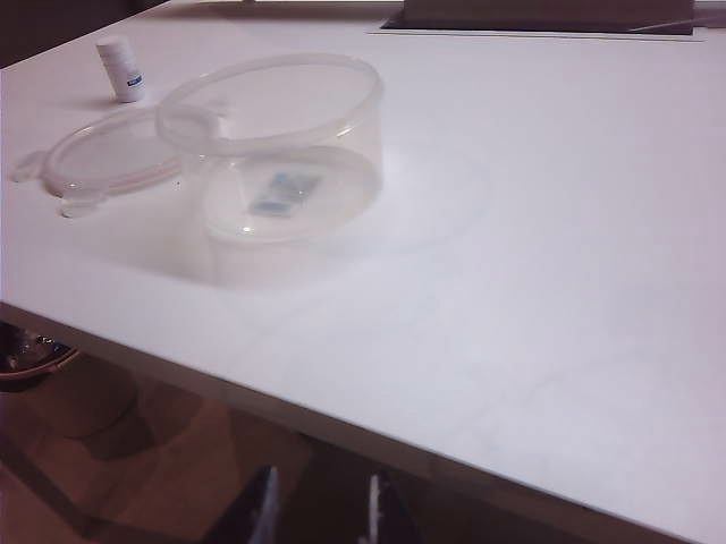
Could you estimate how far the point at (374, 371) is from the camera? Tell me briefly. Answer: 10.0 inches, roughly.
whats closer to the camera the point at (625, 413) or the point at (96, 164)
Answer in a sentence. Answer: The point at (625, 413) is nearer.
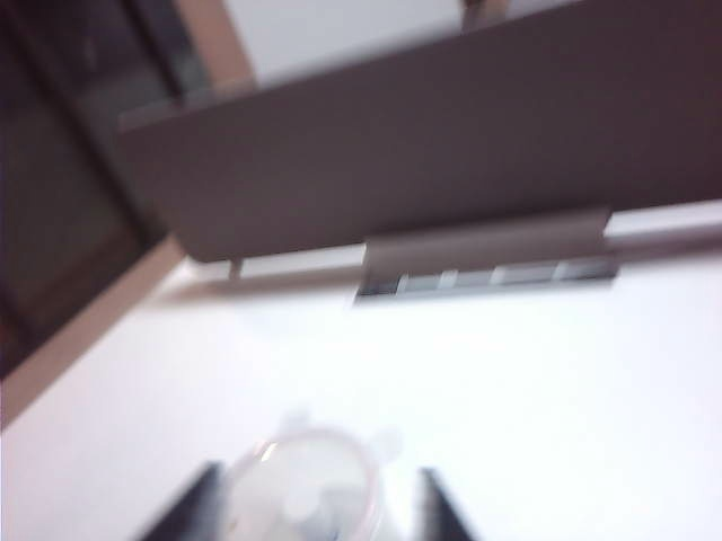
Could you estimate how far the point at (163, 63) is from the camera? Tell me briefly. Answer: 113.9 inches, roughly.
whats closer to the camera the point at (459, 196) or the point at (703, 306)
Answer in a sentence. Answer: The point at (703, 306) is nearer.
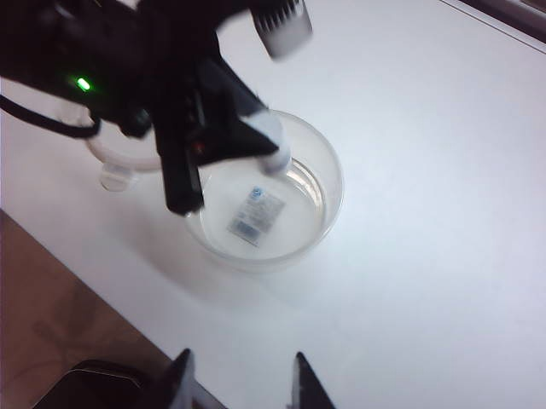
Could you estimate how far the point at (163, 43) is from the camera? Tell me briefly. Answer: 8.0 inches, roughly.
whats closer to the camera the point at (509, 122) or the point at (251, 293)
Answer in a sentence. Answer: The point at (251, 293) is nearer.
